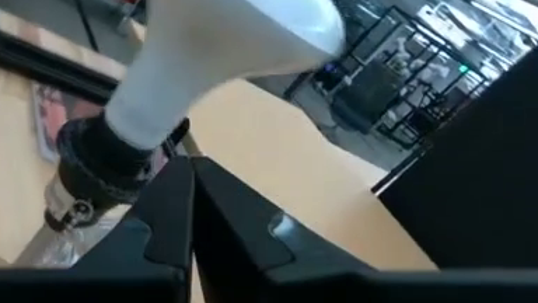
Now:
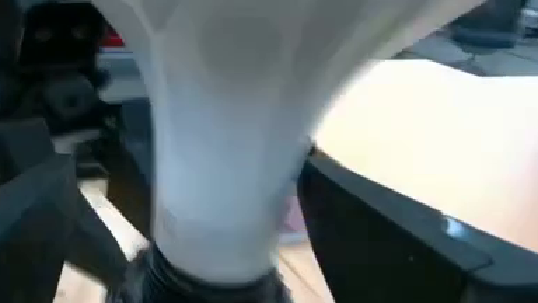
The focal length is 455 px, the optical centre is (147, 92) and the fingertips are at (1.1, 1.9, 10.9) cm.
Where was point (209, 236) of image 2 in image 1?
[138, 118]
